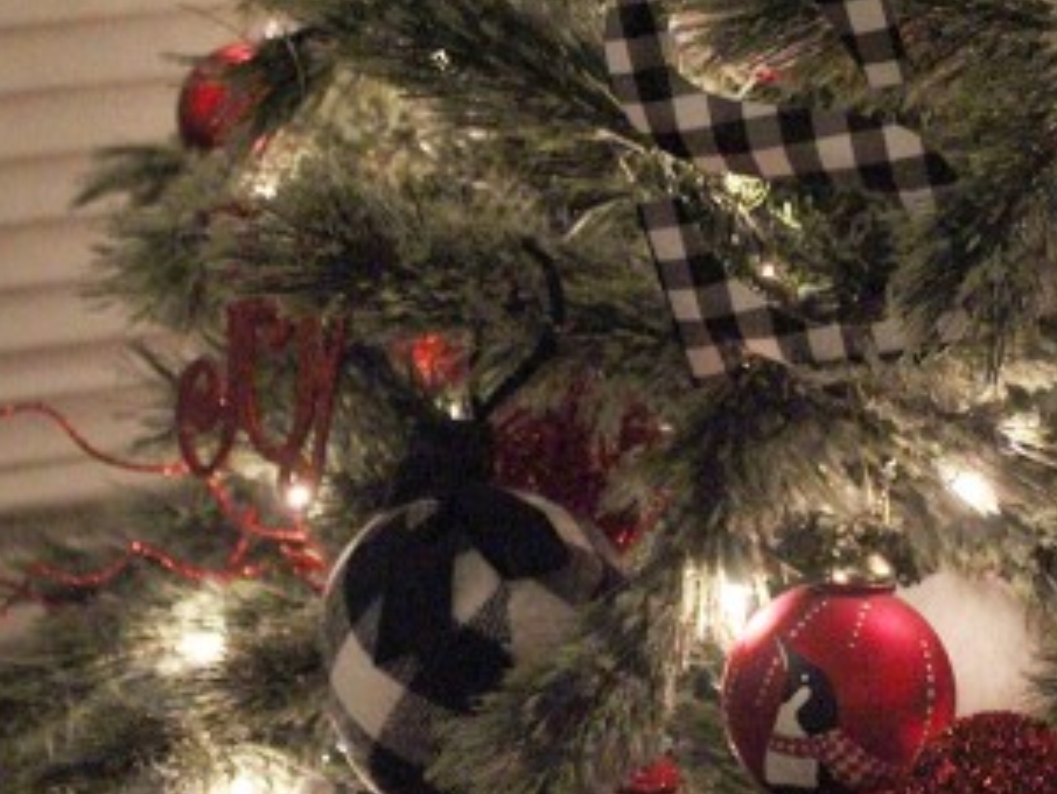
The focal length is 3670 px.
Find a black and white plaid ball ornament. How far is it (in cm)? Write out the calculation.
Position in the image: (446, 624)
Opposite edges: (348, 757), (537, 498)
Span in the image = √((537 - 348)² + (757 - 498)²) = 321 px
Physical span ≈ 11.1 cm
Distance = focal length · physical span / span in the image = 3670 · 11.1 / 321 = 126.9 cm
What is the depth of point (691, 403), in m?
1.26
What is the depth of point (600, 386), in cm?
128.3
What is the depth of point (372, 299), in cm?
125.8
